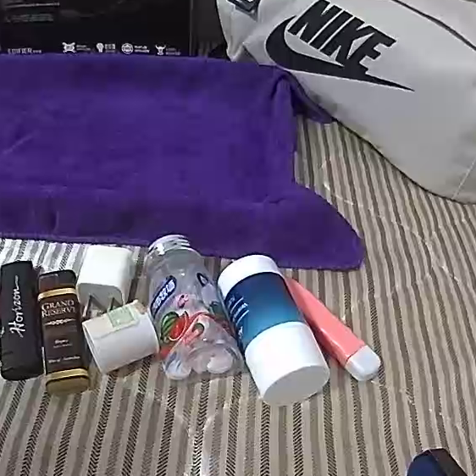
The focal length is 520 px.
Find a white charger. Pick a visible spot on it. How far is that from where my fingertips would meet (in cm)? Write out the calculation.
Where the fingertips would meet: at (189, 443), depth ≈ 12.9 cm
White charger: at (104, 272), depth ≈ 28.1 cm
Forward = object depth - fingertip depth = 28.1 - 12.9 = 15.2 cm
Right of the fingertips ≈ -4.5 cm
Down from the fingertips ≈ -5.1 cm
Distance = sqrt(forward^2 + right^2 + down^2) = sqrt(15.2^2 + (-4.5)^2 + (-5.1)^2) = 16.7 cm
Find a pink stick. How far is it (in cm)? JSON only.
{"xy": [329, 330], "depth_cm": 27.4}
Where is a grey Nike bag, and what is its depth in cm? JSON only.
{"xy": [429, 46], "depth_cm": 31.0}
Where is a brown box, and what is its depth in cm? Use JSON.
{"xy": [63, 344], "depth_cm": 26.7}
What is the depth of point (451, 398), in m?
0.257
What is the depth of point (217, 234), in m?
0.309
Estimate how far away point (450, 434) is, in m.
0.242
